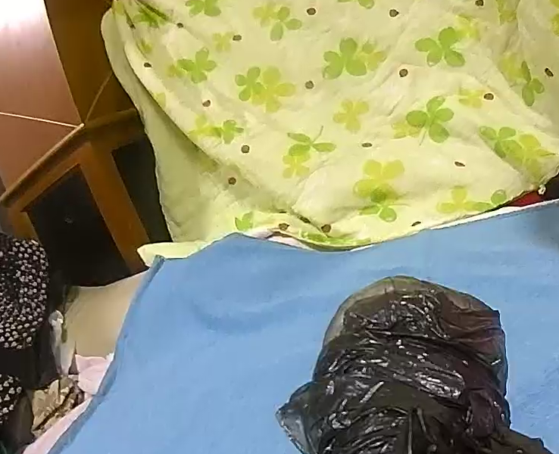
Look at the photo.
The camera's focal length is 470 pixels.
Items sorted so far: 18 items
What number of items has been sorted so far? 18 items.
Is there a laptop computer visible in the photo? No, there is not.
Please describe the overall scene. A crumpled black plastic bag rests on a blue cloth. Behind it is a pale green fabric with a clover print, and brown wooden furniture stands at the upper left. Dark patterned fabric and other cloth items are gathered at the left edge.
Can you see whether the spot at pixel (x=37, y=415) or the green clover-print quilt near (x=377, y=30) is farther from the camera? the green clover-print quilt near (x=377, y=30)
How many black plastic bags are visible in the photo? One.
